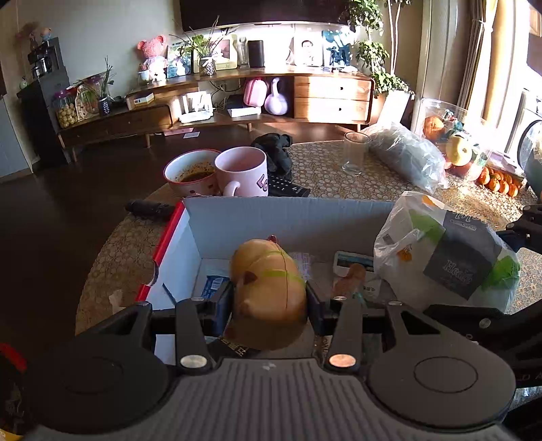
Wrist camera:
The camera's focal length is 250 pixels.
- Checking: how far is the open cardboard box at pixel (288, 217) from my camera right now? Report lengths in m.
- It's roughly 0.299 m from the lens.
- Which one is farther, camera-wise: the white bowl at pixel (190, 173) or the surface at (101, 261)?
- The white bowl at pixel (190, 173) is deeper.
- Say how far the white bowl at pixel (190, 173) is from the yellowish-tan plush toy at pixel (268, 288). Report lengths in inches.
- Close to 16.9 in.
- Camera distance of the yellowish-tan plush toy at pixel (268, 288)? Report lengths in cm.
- 12.1 cm or so.
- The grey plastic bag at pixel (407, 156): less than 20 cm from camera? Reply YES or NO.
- NO
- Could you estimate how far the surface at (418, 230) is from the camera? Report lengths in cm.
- 13.7 cm from the camera.
